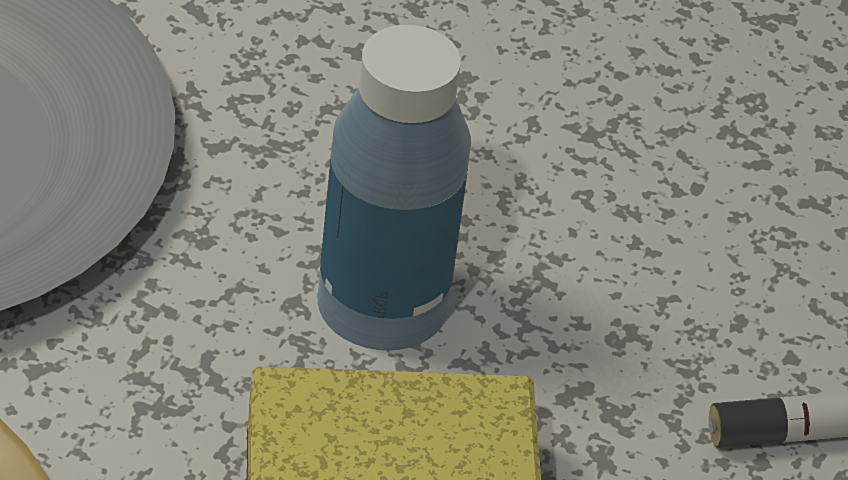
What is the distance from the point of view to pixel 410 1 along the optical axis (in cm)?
117.5

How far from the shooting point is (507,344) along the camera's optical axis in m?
1.061

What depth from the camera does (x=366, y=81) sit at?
991 millimetres

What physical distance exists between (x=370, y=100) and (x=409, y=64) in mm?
16

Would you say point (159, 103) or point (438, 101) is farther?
point (159, 103)

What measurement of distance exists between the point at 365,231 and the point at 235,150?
0.357ft

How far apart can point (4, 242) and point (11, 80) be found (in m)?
0.082

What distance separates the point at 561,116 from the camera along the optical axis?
3.739 feet

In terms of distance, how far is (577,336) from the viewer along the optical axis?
41.98 inches

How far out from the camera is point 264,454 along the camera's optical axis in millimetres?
978

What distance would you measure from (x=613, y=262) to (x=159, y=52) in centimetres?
18.0

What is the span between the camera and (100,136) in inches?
43.18

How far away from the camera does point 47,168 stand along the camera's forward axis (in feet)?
3.585

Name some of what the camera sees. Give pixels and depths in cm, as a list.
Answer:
- bottle (395, 193): 100.4 cm

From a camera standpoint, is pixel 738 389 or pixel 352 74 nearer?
pixel 738 389

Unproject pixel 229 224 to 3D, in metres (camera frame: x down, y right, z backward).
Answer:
(-0.005, -0.065, -1.088)

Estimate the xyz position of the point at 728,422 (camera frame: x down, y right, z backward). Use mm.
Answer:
(57, 96, -1028)

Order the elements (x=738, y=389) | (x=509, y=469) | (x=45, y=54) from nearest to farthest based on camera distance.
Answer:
(x=509, y=469) < (x=738, y=389) < (x=45, y=54)
